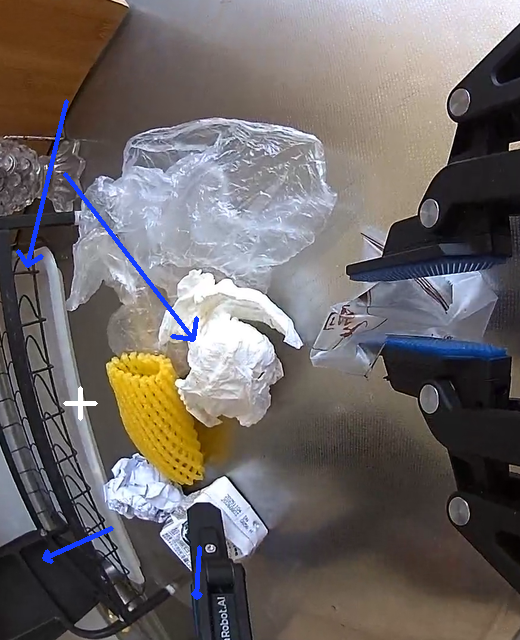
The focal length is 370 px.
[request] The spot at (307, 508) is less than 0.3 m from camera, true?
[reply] Yes
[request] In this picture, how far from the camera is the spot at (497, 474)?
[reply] 0.061 m
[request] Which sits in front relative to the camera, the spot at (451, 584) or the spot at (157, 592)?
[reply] The spot at (451, 584)
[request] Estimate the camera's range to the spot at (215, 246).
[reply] 0.158 m
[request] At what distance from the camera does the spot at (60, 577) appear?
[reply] 0.338 m
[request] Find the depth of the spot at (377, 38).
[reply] 0.114 m
